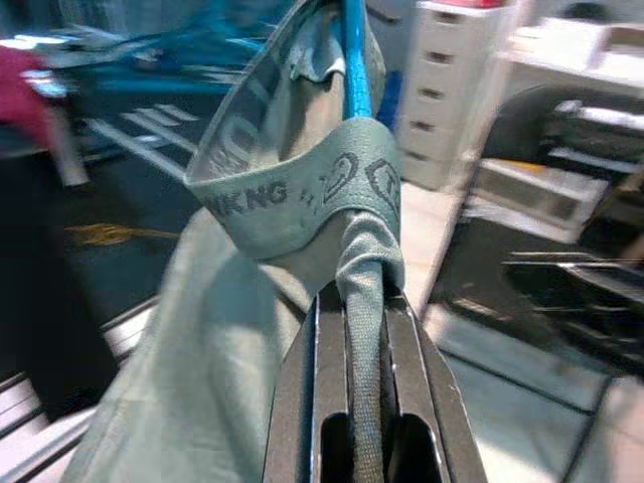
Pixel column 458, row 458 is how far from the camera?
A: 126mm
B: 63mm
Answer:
B
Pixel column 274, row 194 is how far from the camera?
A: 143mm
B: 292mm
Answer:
A
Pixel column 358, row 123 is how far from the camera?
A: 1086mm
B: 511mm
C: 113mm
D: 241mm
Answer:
C
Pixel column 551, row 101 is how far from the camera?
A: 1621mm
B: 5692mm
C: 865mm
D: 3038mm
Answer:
C
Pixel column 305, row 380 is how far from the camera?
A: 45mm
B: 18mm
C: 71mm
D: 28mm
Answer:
C
